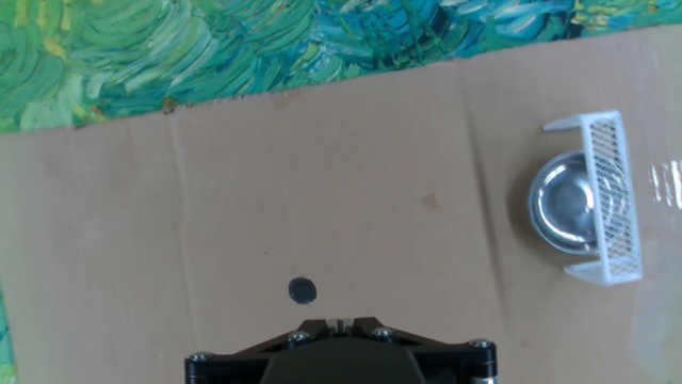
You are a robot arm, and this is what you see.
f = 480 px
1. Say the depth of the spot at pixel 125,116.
38.2 centimetres
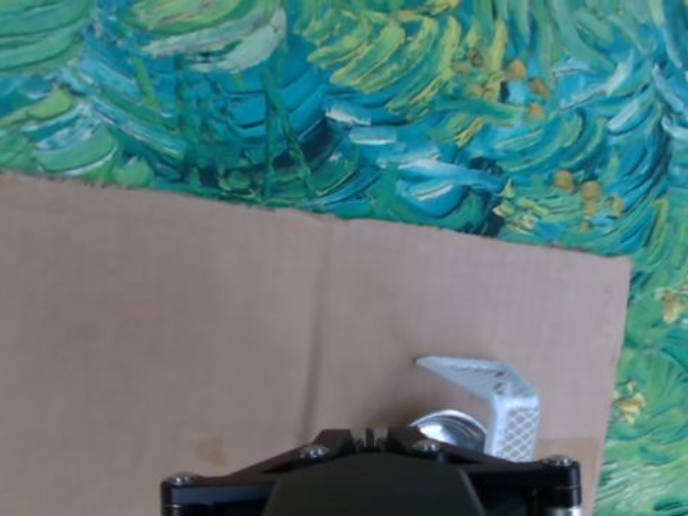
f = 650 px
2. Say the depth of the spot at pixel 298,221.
28.7 centimetres
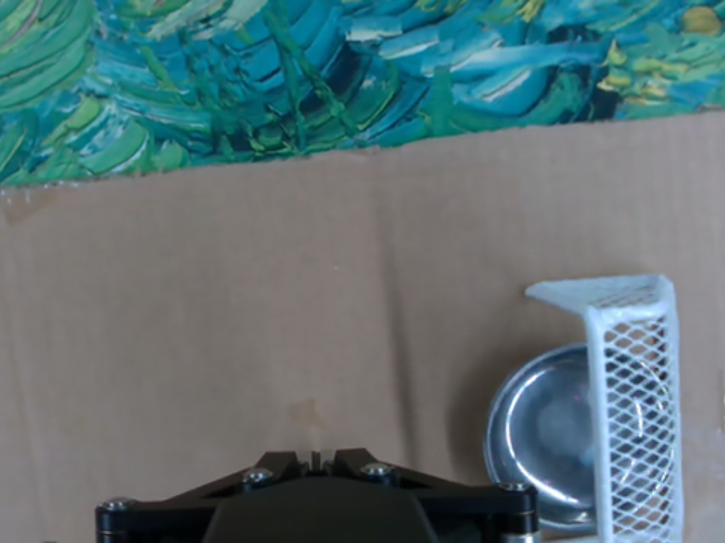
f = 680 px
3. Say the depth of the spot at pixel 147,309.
27.4 centimetres
